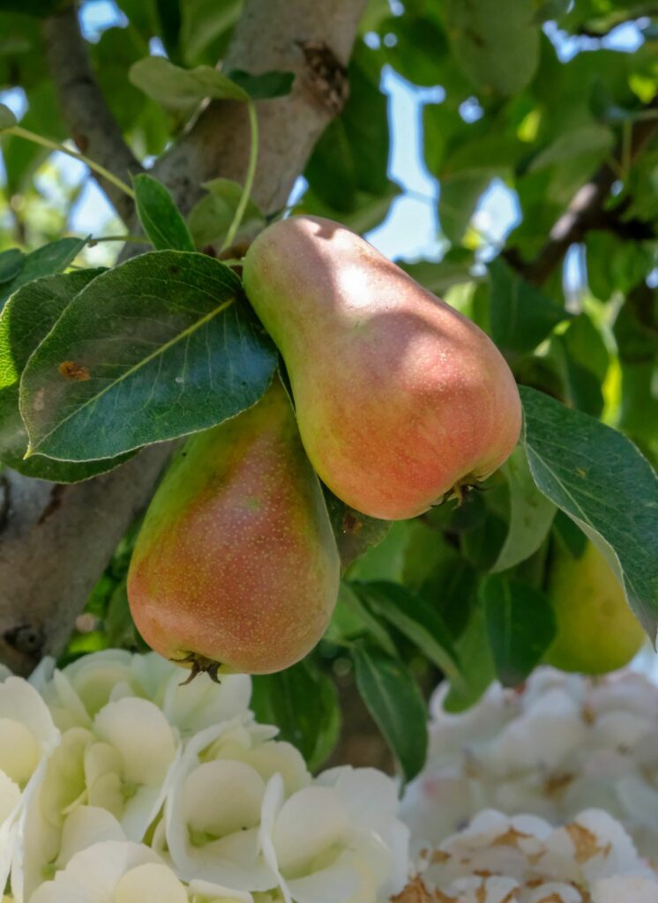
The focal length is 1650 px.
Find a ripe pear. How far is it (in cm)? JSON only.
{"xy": [378, 371], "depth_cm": 42.7}
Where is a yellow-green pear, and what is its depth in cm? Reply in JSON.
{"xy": [590, 615], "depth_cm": 72.6}
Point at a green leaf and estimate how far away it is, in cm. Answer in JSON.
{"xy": [145, 360], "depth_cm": 46.7}
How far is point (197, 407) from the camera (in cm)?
45.3
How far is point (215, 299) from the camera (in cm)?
48.9
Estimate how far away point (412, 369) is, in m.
0.42
